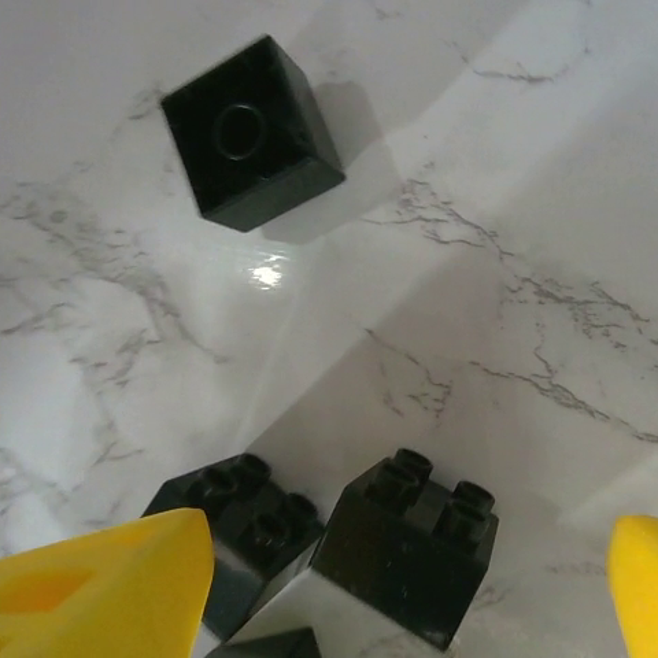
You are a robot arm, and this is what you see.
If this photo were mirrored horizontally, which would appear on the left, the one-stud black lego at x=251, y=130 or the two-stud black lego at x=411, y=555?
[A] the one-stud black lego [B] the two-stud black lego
[B]
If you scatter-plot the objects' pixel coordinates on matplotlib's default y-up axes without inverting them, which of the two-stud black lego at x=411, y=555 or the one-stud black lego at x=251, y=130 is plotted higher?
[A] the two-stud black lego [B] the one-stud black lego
[A]
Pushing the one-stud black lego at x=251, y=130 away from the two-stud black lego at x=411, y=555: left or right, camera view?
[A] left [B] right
[A]
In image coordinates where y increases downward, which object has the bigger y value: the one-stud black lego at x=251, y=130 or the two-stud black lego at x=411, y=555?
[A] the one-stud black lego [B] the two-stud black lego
[B]
